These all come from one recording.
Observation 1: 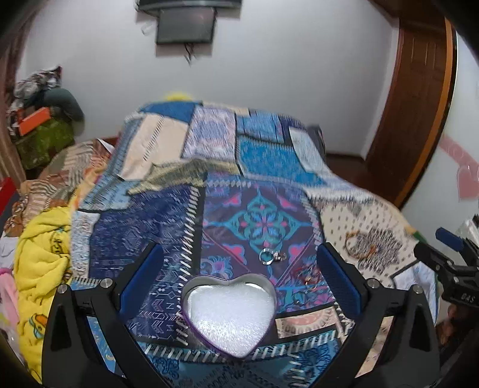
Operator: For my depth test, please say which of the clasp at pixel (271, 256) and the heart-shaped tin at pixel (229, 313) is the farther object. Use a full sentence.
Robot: Given the clasp at pixel (271, 256) and the heart-shaped tin at pixel (229, 313), the farther one from the lens is the clasp.
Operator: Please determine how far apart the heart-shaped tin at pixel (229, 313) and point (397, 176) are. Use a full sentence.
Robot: A straight line from the heart-shaped tin at pixel (229, 313) to point (397, 176) would be 2047 mm long.
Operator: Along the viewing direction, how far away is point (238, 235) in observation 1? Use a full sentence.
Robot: Looking through the camera, point (238, 235) in observation 1 is about 261 mm away.
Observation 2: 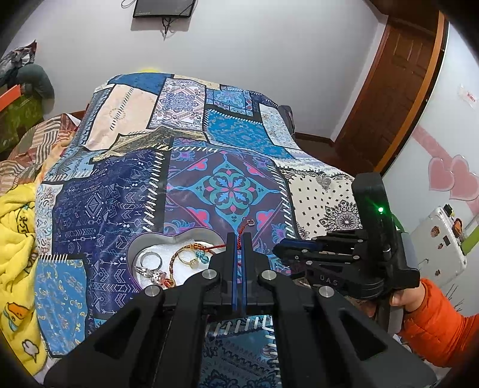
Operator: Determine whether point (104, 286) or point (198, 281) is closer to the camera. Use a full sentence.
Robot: In the comparison between point (104, 286) and point (198, 281), the closer to the camera is point (198, 281).
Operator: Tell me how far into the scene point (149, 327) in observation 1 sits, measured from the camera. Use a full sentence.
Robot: In camera coordinates, point (149, 327) in observation 1 has a depth of 147 mm.
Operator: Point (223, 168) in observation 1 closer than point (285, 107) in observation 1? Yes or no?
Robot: yes
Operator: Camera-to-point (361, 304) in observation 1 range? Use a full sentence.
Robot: Along the camera's viewing axis, point (361, 304) in observation 1 is 55 mm out.
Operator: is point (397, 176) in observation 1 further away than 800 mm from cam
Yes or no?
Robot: yes
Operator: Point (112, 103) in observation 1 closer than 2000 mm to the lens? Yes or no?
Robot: yes
